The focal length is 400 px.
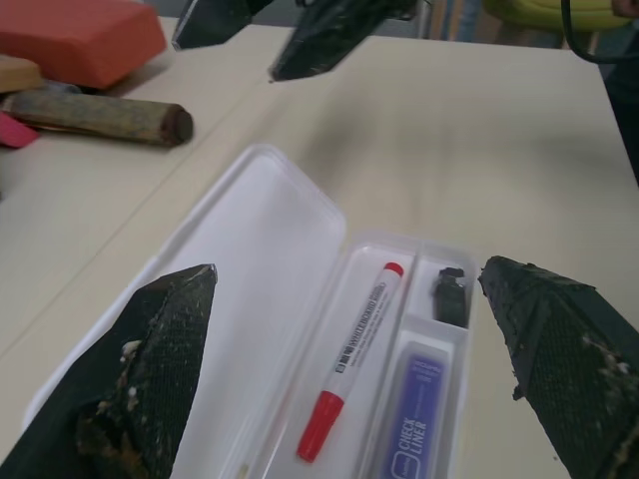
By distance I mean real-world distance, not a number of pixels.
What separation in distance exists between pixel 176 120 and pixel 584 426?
1.254ft

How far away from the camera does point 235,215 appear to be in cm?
22.1

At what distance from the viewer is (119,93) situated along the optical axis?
46.2 centimetres

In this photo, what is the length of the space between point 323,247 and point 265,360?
83 millimetres

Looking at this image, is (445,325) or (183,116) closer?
(445,325)

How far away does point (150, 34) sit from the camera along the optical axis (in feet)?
1.507

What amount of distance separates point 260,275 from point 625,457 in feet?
0.584

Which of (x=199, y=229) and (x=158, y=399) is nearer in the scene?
(x=158, y=399)

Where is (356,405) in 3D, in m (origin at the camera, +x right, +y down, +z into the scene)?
(0.020, 0.084, 0.202)

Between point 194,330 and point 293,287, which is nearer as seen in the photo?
point 194,330

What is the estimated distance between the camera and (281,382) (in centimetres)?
20.3

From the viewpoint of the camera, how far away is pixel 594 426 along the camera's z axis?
6.3cm

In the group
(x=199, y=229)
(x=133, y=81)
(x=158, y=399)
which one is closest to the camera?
(x=158, y=399)

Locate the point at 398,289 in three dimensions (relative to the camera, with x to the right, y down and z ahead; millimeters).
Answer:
(51, 30, 248)

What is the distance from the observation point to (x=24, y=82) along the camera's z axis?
392 mm

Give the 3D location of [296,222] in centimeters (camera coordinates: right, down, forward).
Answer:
(-1.4, -1.3, 24.7)

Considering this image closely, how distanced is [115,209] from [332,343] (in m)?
0.214

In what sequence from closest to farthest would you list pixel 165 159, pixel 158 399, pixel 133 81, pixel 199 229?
pixel 158 399
pixel 199 229
pixel 165 159
pixel 133 81

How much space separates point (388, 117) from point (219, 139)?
17.2cm

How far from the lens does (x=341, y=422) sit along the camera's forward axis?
19.6 cm

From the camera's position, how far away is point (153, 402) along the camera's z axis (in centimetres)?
6.4

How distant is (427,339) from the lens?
8.75 inches

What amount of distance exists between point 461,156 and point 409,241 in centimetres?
12.6
